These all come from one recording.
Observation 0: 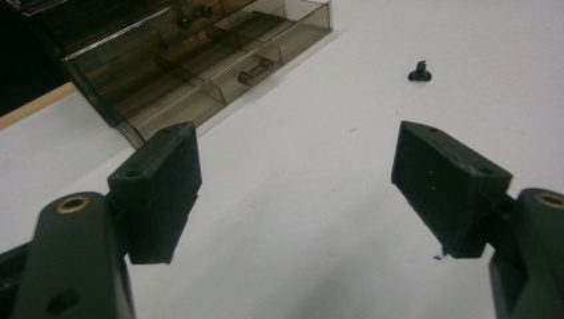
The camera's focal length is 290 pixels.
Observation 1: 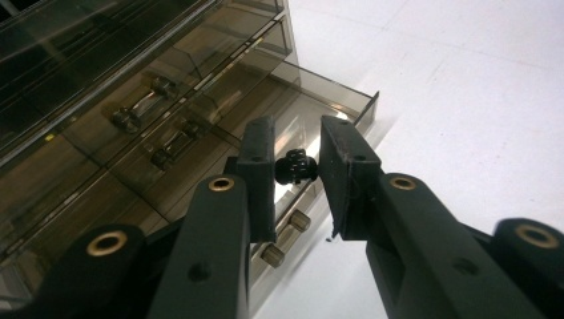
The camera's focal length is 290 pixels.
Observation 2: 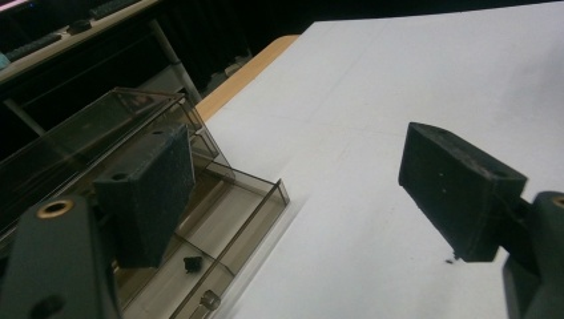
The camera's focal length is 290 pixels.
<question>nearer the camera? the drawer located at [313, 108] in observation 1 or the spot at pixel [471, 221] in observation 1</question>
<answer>The spot at pixel [471, 221] in observation 1.</answer>
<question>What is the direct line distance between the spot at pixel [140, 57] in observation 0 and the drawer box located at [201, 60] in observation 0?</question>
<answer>About 2.8in.</answer>
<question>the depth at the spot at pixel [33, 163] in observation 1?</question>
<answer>About 4.9in.</answer>
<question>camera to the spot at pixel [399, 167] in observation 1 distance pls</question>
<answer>About 7.7in.</answer>
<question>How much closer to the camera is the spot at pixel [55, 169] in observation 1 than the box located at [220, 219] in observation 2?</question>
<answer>5.2in.</answer>
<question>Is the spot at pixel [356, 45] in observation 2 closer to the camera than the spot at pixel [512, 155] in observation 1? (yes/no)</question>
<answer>No.</answer>
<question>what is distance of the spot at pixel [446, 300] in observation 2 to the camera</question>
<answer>About 6.6in.</answer>
